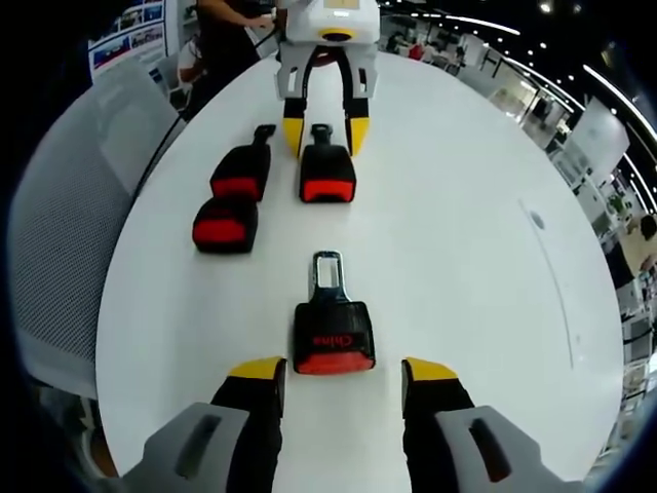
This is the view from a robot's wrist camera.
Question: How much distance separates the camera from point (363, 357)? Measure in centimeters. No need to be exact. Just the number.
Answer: 12

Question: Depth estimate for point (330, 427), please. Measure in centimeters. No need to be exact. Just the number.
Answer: 12

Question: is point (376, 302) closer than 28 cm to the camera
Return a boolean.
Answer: True

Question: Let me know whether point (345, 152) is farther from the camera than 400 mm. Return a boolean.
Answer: False

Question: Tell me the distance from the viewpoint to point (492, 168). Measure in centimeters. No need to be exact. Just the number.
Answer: 31

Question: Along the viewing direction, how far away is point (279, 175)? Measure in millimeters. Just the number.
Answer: 221

